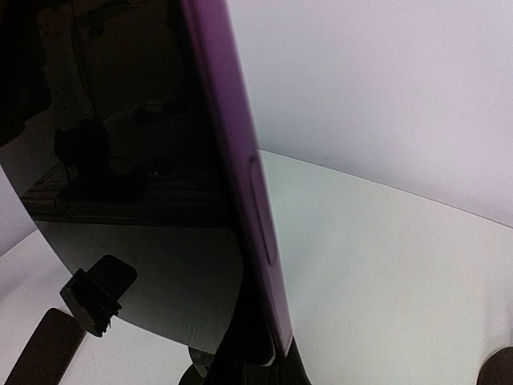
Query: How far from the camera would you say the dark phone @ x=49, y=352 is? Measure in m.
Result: 0.23 m.
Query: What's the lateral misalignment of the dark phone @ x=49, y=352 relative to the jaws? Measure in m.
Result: Left 0.24 m.
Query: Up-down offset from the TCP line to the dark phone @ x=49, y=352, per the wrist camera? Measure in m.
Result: Down 0.19 m.
